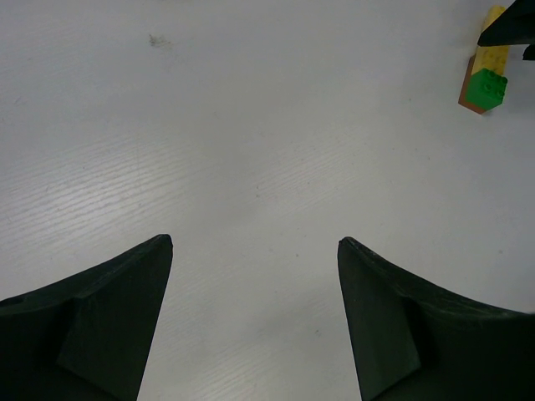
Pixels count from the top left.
Operator: Which side of the image has the green brick at (486, 91) in it, right or left? Return JSON.
Robot: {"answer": "right"}
Operator: If only the left half of the picture were blacked out, would the green brick at (486, 91) be mostly blacked out too? Return JSON.
Robot: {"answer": "no"}
